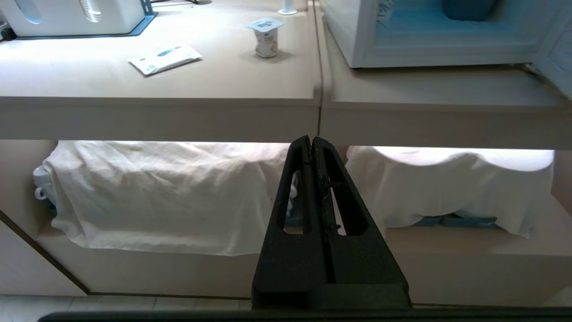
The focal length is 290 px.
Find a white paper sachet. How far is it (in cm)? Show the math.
Position in the image: (170, 57)
Opposite edges: (136, 68), (193, 49)
Apparent size = sqrt((193 - 136)**2 + (68 - 49)**2) = 60 px
True size ~ 12.2 cm
Depth = focal length * true size / apparent size = 290 * 12.2 / 60 = 59.0 cm
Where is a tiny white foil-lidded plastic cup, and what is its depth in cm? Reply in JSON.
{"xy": [265, 27], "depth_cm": 57.9}
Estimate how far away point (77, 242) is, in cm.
85.4
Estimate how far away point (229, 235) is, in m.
0.84
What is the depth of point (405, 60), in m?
0.54
